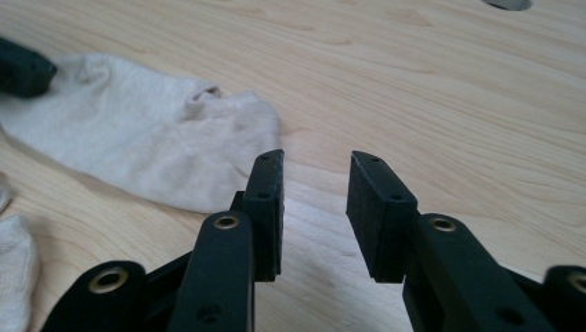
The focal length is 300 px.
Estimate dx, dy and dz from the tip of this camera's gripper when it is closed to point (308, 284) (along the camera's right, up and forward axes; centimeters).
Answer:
(-0.2, -4.3, 1.4)

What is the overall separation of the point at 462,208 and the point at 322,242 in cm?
7.4

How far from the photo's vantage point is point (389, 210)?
0.071m

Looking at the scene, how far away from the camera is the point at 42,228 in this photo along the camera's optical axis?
0.446ft

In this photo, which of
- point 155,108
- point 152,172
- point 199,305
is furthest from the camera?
point 155,108

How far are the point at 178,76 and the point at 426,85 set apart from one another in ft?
0.544

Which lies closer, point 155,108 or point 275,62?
point 155,108

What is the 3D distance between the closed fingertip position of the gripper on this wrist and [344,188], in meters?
0.045

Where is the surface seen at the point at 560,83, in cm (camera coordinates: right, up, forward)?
(18.8, 5.7, 20.9)

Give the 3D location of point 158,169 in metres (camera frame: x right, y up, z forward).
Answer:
(-0.070, -0.002, 0.156)

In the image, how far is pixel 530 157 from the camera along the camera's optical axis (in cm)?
17.0

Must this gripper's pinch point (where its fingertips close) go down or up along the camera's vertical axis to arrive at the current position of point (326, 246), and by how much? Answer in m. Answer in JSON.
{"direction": "down", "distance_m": 0.030}

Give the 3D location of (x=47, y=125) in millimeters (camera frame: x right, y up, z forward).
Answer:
(-140, 23, 171)

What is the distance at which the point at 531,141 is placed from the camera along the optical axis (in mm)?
177

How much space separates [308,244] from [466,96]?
14.9 cm

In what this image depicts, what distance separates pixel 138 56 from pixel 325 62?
13.1 centimetres

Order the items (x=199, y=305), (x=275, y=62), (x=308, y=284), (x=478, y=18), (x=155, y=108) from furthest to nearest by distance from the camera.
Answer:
(x=478, y=18)
(x=275, y=62)
(x=155, y=108)
(x=308, y=284)
(x=199, y=305)

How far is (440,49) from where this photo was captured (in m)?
0.227

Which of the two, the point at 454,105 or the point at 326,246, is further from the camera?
the point at 454,105

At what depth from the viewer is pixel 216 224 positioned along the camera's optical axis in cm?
6.8

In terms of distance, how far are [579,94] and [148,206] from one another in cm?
27.9

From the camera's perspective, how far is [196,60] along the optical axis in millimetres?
209

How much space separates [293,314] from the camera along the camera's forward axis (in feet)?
0.392

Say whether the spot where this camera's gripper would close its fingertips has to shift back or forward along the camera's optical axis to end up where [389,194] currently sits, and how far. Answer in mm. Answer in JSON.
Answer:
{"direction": "back", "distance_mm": 39}

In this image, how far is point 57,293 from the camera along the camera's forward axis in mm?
121

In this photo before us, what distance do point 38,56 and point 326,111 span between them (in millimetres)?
171

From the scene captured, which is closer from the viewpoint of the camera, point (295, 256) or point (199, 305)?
point (199, 305)
